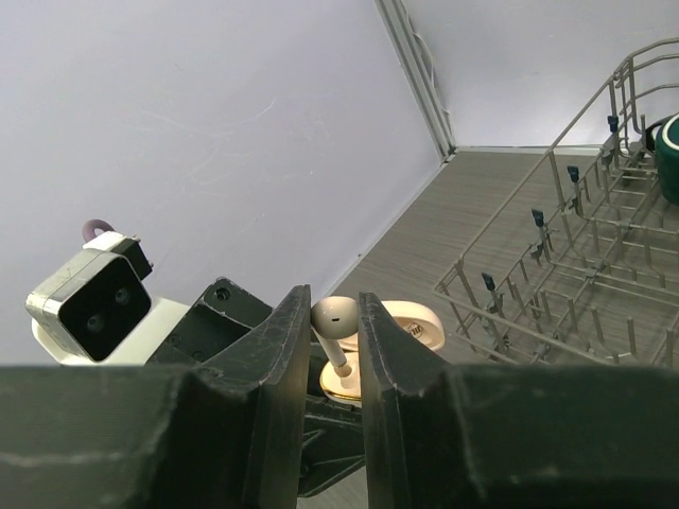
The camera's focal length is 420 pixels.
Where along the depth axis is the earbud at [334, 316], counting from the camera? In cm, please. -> 14.6
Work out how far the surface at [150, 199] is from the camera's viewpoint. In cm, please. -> 58.7
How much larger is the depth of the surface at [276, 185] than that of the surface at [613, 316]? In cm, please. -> 24.3
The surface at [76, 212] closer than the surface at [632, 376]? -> nope
